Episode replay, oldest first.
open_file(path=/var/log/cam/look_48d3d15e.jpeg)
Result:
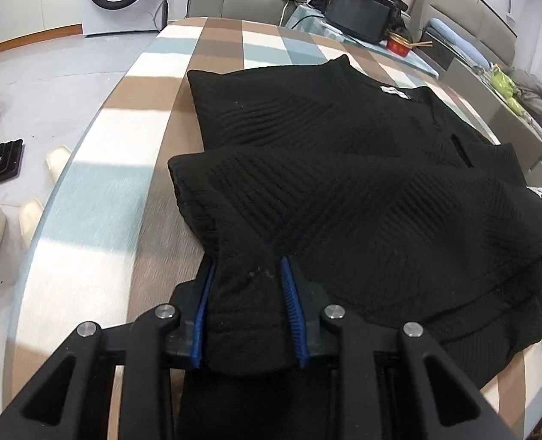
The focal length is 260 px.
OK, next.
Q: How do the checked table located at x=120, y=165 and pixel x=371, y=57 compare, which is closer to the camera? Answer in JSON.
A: {"result": "checked table located at x=120, y=165"}
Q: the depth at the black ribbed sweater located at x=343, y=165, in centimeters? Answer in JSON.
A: {"result_cm": 18.2}
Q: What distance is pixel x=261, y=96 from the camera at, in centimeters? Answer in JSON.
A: {"result_cm": 22.4}
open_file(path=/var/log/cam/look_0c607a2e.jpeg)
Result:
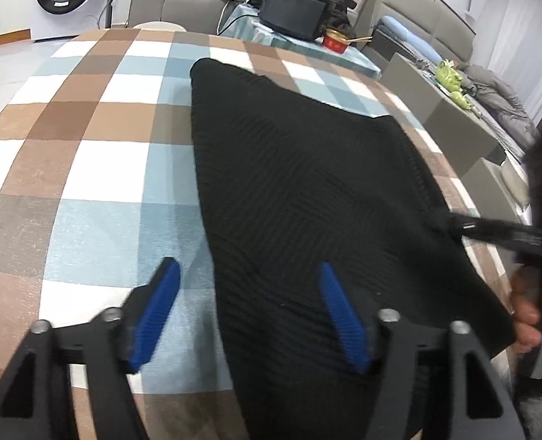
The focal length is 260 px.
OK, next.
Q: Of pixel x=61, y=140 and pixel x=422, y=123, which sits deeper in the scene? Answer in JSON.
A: {"result": "pixel x=422, y=123"}
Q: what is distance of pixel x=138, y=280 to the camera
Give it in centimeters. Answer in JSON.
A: {"result_cm": 16.2}
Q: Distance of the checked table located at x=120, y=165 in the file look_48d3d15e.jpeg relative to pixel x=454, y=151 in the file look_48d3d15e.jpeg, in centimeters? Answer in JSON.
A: {"result_cm": 37.3}
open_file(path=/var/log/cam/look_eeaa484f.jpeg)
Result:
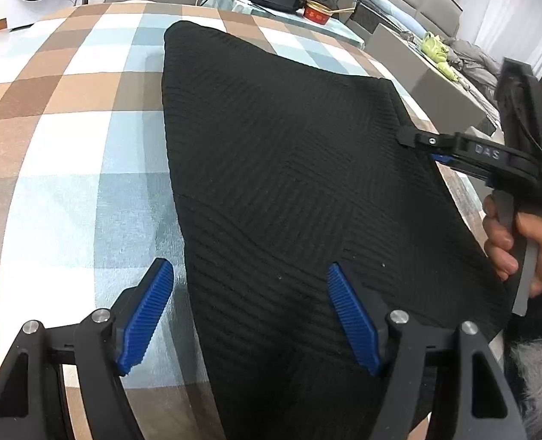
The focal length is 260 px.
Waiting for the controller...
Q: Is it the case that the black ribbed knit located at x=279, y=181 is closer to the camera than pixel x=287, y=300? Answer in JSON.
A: {"result": false}
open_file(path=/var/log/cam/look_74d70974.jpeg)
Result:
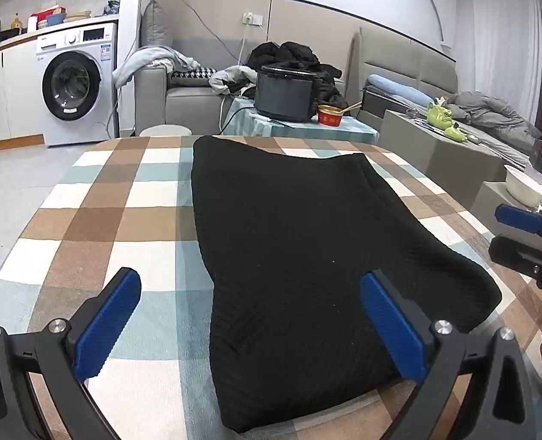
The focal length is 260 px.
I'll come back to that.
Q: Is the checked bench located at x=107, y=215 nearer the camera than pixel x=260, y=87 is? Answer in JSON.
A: {"result": true}
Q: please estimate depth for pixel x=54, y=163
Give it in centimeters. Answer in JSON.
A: {"result_cm": 140.9}
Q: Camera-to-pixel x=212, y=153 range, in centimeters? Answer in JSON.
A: {"result_cm": 43.2}
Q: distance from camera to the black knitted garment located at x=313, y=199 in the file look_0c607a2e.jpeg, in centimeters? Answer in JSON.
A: {"result_cm": 22.5}
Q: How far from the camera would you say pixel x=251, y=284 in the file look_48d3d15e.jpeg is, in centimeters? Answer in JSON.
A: {"result_cm": 11.8}
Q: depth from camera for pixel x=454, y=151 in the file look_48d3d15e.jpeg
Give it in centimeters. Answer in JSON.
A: {"result_cm": 27.8}
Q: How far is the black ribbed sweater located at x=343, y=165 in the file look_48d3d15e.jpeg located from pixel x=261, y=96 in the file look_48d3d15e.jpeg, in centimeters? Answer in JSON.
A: {"result_cm": 10.4}
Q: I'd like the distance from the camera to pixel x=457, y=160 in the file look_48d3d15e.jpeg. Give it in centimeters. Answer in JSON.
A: {"result_cm": 27.0}
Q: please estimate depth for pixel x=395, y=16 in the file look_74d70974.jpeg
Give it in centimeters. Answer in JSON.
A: {"result_cm": 245.1}
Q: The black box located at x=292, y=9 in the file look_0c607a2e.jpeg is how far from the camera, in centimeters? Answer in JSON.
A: {"result_cm": 80.6}
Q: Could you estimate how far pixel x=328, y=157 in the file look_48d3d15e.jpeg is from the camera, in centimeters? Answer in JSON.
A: {"result_cm": 18.7}
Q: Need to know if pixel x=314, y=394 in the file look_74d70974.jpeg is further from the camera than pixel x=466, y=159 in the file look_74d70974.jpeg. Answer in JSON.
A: {"result": false}
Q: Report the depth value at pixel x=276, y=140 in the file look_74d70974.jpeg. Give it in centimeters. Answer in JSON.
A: {"result_cm": 62.1}
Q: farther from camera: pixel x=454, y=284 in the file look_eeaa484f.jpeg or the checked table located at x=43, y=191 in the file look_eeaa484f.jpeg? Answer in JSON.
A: {"result": "pixel x=454, y=284 in the file look_eeaa484f.jpeg"}
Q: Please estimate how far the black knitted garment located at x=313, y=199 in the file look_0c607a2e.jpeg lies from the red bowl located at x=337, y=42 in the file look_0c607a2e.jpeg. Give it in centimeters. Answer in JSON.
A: {"result_cm": 109.3}
